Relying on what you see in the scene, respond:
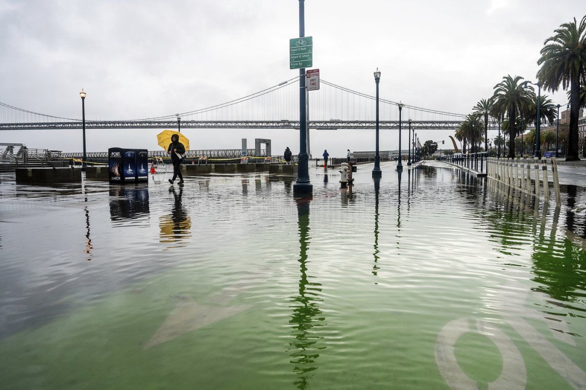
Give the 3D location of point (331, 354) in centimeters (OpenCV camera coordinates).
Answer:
(23, 98, 272)

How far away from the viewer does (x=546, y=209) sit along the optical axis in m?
9.94

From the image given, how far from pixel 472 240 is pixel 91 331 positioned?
16.7 feet

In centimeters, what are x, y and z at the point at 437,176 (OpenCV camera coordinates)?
(855, -107, 2617)

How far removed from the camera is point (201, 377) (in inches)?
96.6

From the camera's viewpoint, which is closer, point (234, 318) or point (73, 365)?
point (73, 365)

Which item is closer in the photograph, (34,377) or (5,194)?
(34,377)

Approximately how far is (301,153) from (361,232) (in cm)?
787

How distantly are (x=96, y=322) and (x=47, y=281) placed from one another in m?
1.46

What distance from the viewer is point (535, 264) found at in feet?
16.0

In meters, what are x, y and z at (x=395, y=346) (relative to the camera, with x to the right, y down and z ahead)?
(0.65, 0.96, 2.81)

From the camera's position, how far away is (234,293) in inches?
154

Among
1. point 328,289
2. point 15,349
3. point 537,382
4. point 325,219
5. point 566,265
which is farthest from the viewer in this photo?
point 325,219

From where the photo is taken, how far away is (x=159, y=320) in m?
3.30

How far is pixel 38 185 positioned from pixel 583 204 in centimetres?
2086

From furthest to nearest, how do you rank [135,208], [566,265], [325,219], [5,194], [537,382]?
[5,194]
[135,208]
[325,219]
[566,265]
[537,382]

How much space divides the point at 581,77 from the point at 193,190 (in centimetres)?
5085

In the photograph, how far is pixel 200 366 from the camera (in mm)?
2570

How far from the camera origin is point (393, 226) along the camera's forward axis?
7.52 meters

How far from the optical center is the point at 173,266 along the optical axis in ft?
16.2

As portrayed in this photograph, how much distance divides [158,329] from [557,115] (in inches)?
3488

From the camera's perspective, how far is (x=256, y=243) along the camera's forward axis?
243 inches

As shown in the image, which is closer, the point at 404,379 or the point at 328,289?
the point at 404,379
